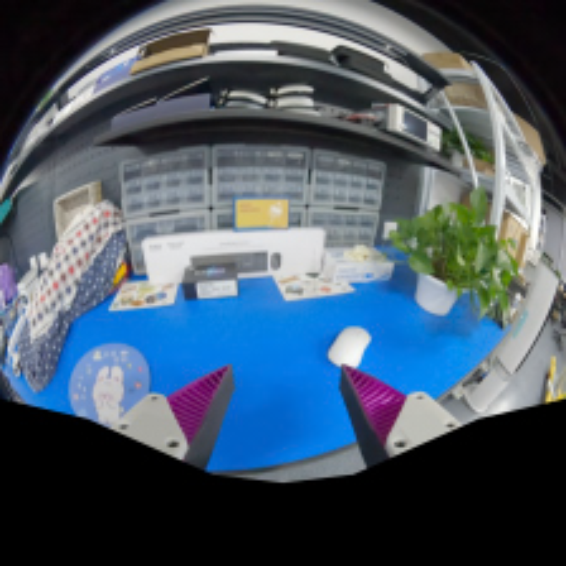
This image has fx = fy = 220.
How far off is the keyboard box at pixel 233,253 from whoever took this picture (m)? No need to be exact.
That's 0.60 m.
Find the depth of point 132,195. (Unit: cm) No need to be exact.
Around 50 cm.
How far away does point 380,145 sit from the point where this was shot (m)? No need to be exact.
Maybe 0.58 m.
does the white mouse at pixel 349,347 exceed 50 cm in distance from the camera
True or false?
False
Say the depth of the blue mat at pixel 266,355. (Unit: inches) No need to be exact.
Maybe 16 in.
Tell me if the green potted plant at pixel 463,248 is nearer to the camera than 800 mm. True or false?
True
